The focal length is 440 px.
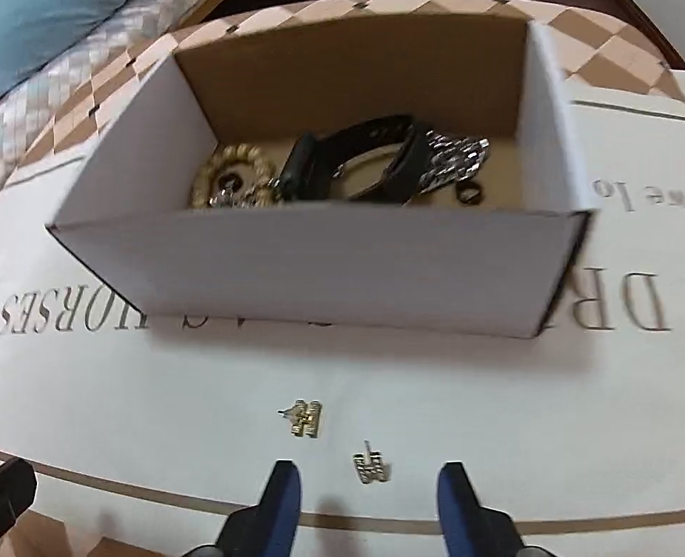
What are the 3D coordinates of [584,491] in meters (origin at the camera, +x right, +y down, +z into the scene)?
(0.083, 0.070, 0.120)

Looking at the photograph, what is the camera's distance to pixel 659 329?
0.145 meters

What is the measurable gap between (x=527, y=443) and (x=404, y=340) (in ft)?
0.196

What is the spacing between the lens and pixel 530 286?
126 mm

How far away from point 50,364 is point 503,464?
22.5 cm

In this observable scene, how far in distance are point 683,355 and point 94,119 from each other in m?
0.452

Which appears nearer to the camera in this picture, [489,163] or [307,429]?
[307,429]

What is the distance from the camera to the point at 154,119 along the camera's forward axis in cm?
19.4

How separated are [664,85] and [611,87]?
2.09 inches

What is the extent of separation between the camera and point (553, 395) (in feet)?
0.462

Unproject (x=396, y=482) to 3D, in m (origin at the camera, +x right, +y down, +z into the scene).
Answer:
(0.018, 0.069, 0.136)

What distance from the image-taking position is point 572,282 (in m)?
0.163

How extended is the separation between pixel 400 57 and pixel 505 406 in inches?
6.36

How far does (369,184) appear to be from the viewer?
0.686ft

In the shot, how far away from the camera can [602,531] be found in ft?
0.363

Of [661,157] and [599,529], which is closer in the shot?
[599,529]

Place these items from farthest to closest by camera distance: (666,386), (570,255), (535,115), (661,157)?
(661,157), (535,115), (666,386), (570,255)

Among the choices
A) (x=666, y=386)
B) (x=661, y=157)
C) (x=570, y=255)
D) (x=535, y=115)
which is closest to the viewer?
(x=570, y=255)

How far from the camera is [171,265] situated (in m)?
0.152

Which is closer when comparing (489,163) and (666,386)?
(666,386)

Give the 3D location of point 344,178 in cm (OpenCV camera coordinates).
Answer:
(0.1, -5.0, 21.5)

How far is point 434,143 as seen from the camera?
8.12 inches

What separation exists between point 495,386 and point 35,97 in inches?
22.61
